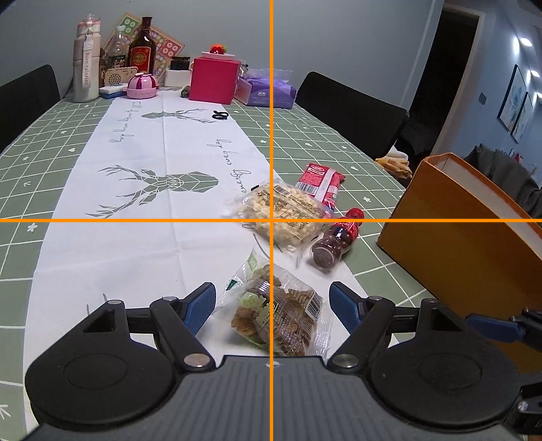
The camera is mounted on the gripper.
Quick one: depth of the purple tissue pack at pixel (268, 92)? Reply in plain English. Looks like 62.5 centimeters.
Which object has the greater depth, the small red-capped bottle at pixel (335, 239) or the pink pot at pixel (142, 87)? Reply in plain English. The more distant is the pink pot.
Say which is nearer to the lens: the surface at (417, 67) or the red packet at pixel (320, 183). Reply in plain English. The red packet at pixel (320, 183), it seems.
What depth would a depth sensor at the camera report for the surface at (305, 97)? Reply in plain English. It's about 79.3 centimeters away.
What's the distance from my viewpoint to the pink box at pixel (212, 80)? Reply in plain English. The camera is 55.8 centimeters from the pink box at pixel (212, 80).
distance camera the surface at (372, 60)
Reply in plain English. About 96.7 centimeters.
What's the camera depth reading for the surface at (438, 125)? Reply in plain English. I'd say 195.2 centimeters.
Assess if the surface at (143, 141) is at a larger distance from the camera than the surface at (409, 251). yes
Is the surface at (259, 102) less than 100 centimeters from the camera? yes
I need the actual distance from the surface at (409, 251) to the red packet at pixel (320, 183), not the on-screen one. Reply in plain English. Somewhere around 15.1 centimeters.
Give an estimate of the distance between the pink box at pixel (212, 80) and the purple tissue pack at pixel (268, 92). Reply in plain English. It comes to 15.6 centimeters.
